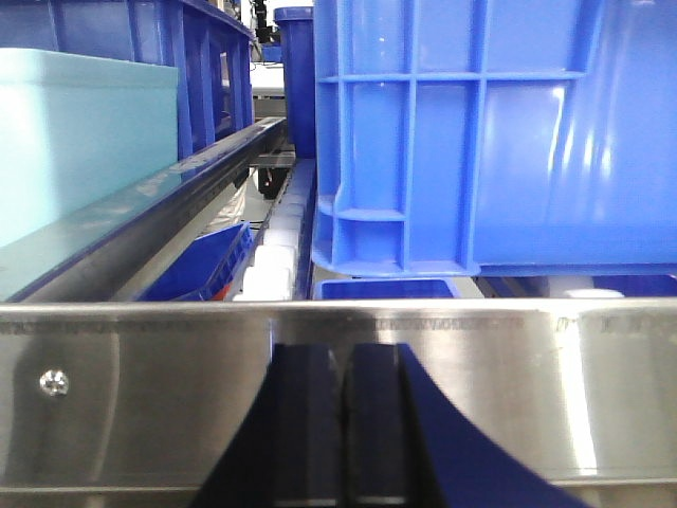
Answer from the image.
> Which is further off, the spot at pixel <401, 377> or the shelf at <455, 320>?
the shelf at <455, 320>
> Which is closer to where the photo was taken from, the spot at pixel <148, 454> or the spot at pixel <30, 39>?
the spot at pixel <148, 454>
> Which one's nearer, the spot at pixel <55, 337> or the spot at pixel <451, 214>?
the spot at pixel <55, 337>
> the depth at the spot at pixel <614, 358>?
0.181 metres
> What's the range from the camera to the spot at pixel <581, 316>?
0.180 metres
